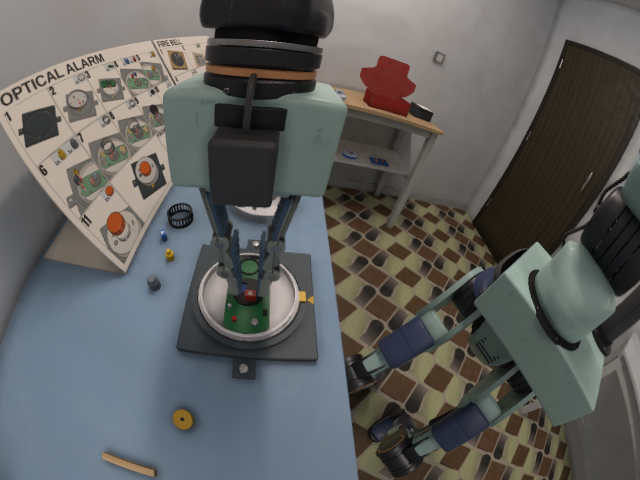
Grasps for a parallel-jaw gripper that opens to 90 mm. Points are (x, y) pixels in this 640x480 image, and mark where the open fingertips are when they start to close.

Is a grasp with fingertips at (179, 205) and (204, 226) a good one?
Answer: No

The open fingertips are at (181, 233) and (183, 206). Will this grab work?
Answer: No

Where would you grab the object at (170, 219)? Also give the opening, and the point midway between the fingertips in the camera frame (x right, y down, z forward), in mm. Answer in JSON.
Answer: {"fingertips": [[169, 231], [198, 211]], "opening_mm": 60, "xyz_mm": [-210, -30, 342]}

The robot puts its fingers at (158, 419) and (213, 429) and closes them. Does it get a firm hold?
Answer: Yes

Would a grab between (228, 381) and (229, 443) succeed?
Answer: No

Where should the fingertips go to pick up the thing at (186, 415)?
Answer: [[184, 439], [187, 401]]

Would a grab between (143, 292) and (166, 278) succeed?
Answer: Yes

